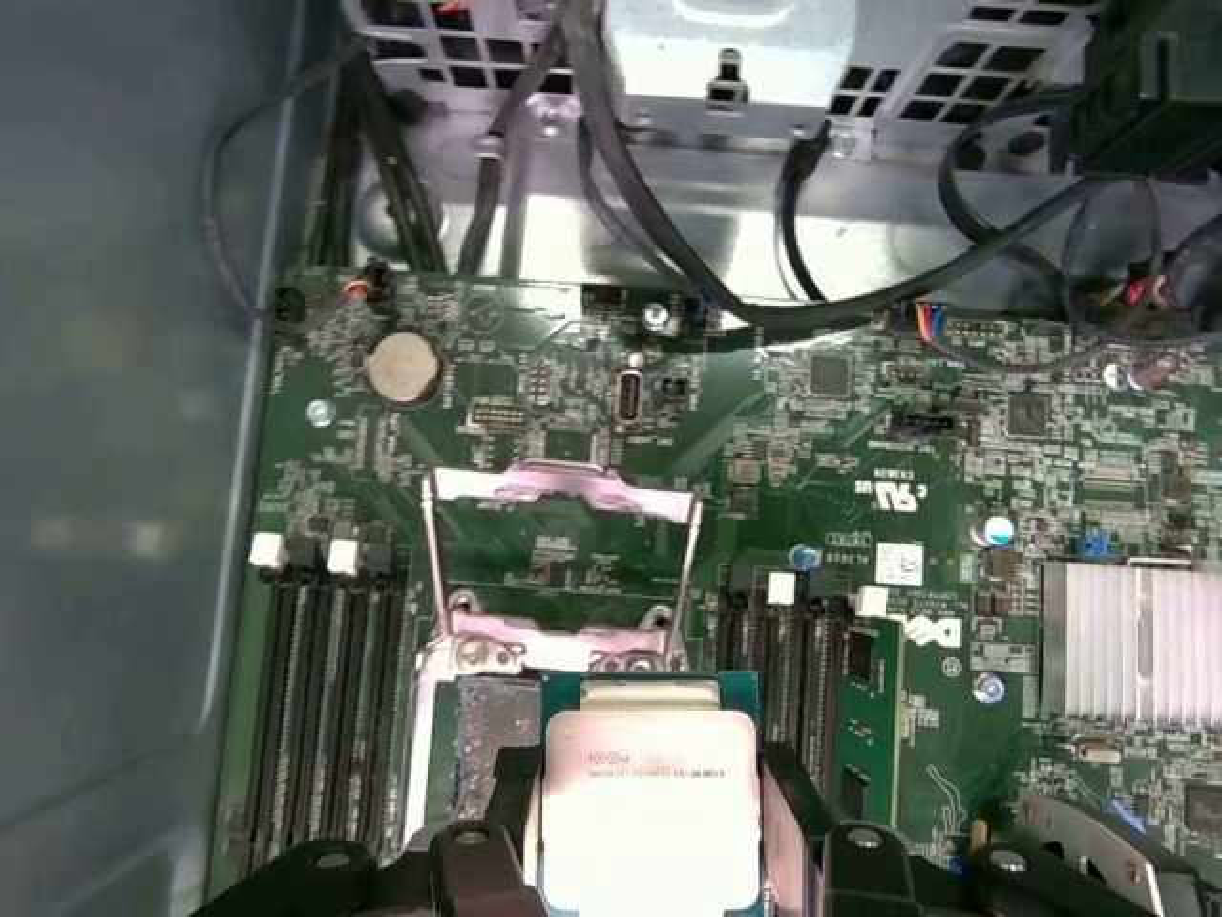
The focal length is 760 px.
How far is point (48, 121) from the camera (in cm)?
13.4
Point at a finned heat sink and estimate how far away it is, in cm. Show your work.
Location: (1137, 642)
Edge pixels: (1126, 723), (1136, 568)
Size in the image = sqrt((1136 - 1126)^2 + (723 - 568)^2) = 155 px
True size ≈ 4.1 cm
Depth = focal length * true size / size in the image = 760 * 4.1 / 155 = 20.1 cm
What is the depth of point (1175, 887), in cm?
14.2
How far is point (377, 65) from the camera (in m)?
0.228
